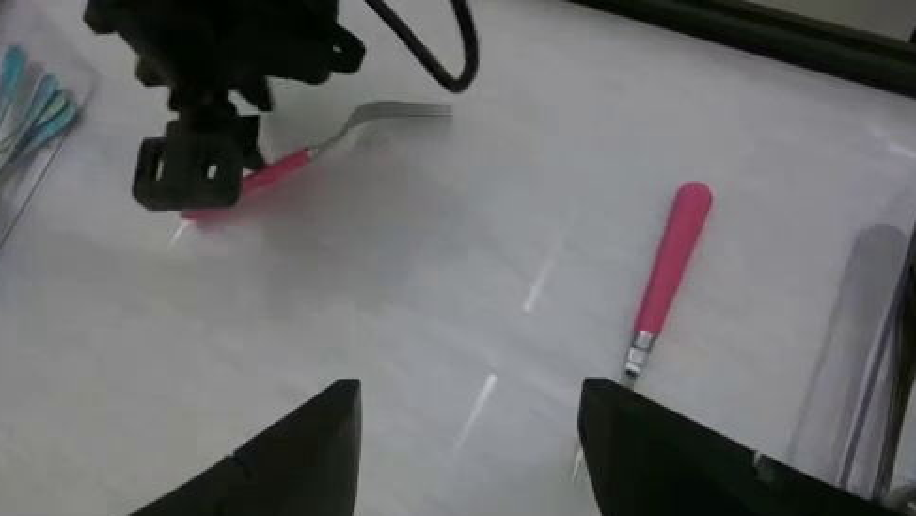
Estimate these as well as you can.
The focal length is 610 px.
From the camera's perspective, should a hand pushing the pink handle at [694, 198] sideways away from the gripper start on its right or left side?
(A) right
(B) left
B
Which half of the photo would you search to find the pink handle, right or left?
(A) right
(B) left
A
